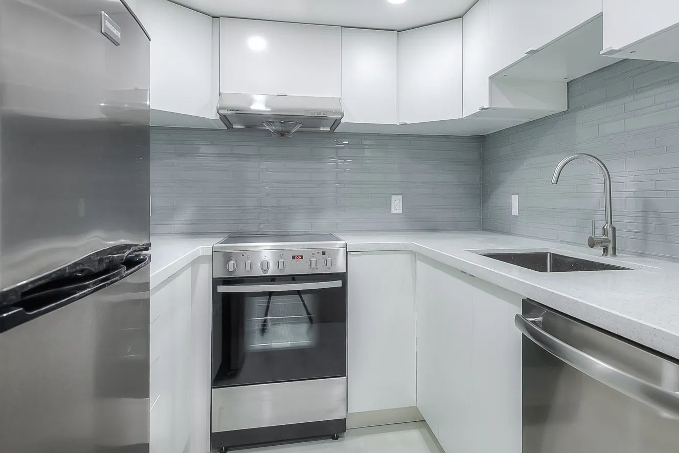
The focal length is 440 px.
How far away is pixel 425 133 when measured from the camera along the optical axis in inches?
115

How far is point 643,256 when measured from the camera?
5.17ft

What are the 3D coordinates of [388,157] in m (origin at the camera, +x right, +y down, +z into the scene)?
(0.35, -0.48, 2.94)

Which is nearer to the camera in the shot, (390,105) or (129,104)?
(129,104)

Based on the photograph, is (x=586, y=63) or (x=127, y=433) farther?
(x=586, y=63)

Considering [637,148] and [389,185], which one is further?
[389,185]

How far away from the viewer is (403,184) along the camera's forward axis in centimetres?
296

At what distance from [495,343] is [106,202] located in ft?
3.97

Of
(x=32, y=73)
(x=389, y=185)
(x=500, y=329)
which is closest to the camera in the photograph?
(x=32, y=73)

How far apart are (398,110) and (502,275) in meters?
1.53

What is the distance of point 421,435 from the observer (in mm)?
2365

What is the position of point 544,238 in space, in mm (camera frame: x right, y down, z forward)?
(1111, 62, 2256)

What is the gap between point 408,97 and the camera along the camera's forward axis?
254cm

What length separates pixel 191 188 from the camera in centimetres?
282

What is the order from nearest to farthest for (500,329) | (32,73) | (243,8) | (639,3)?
(32,73) → (639,3) → (500,329) → (243,8)

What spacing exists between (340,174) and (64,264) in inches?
85.8

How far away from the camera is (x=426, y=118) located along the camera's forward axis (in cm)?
249

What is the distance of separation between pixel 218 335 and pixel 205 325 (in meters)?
0.08

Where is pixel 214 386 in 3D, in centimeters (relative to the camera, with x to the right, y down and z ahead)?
(-59, 77, 229)

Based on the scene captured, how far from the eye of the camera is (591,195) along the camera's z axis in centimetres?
186

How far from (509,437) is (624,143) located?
1.20m

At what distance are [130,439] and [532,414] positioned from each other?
1.06 metres

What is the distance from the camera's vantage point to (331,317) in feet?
7.67
